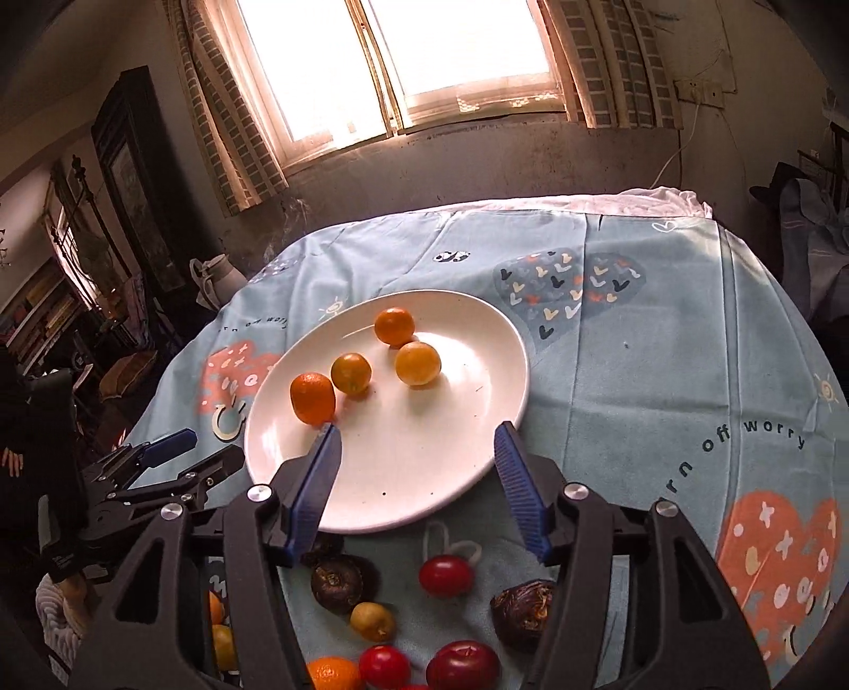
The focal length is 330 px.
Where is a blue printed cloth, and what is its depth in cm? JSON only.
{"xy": [679, 377], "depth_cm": 19.7}
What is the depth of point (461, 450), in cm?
22.3
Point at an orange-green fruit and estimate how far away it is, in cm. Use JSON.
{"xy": [417, 360], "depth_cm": 26.9}
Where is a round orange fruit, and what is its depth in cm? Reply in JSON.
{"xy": [393, 324], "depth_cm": 32.0}
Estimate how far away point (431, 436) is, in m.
0.243
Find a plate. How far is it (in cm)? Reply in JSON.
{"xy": [414, 446], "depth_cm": 24.1}
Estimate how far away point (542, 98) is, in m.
0.705
